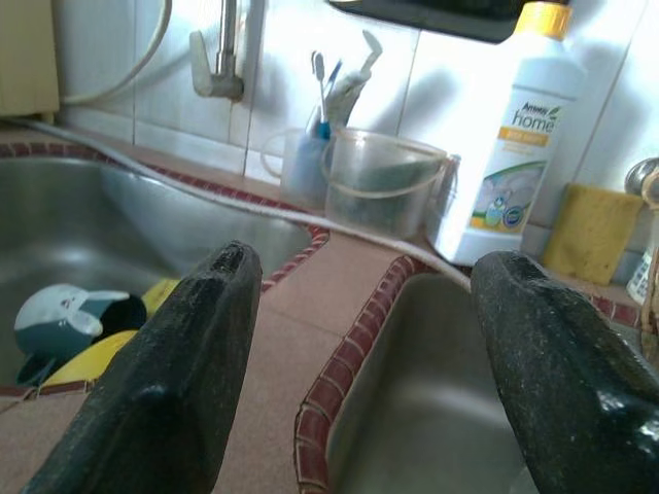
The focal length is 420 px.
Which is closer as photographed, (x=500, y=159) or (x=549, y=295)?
(x=549, y=295)

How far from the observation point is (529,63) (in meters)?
0.330

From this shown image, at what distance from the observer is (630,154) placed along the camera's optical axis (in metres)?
0.409

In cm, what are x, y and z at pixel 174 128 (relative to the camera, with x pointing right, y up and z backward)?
(-21.5, 15.6, -57.7)

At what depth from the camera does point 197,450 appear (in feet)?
0.200

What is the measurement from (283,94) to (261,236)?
18.2cm

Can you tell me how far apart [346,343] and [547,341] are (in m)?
0.186

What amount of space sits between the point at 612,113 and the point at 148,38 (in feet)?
1.823

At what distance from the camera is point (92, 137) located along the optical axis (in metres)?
0.590

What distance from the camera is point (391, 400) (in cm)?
41.8

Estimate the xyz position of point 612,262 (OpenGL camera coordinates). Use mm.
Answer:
(278, -22, -409)

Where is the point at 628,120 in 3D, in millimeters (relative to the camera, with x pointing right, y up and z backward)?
(290, 116, -403)

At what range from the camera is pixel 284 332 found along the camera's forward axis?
0.803 ft

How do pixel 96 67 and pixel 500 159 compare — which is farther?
pixel 96 67

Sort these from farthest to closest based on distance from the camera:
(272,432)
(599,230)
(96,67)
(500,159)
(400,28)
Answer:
(96,67) → (400,28) → (599,230) → (500,159) → (272,432)

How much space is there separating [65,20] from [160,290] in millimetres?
418

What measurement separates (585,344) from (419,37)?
0.452m

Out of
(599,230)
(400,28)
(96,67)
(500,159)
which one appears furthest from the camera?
(96,67)

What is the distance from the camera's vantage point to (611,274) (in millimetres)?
411

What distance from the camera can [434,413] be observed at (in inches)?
16.58

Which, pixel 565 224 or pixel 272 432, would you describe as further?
pixel 565 224

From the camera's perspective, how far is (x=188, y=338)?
0.203 ft

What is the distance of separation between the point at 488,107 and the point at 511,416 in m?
0.333
